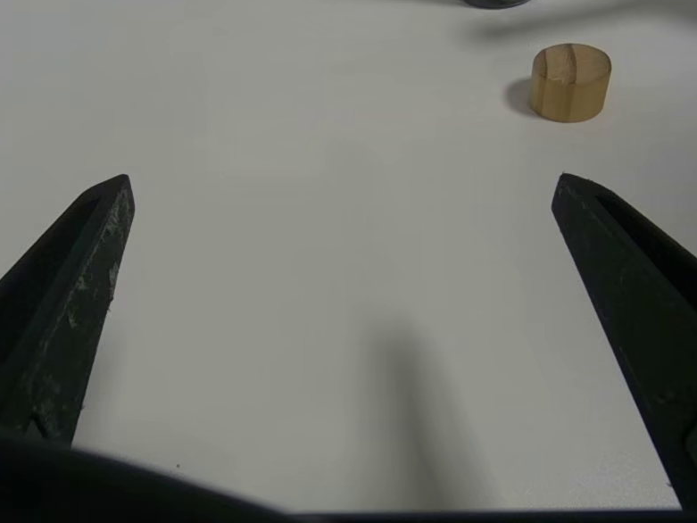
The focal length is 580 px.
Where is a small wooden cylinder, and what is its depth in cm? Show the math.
Location: (571, 83)
Endpoints: (563, 122), (575, 43)
Apparent size = sqrt((575 - 563)^2 + (122 - 43)^2) = 80 px
Actual size ≈ 3.6 cm
Depth = focal length * actual size / apparent size = 580 * 3.6 / 80 = 26.1 cm
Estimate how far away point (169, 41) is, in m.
0.371
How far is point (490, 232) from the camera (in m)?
0.220
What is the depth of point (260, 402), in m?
0.190
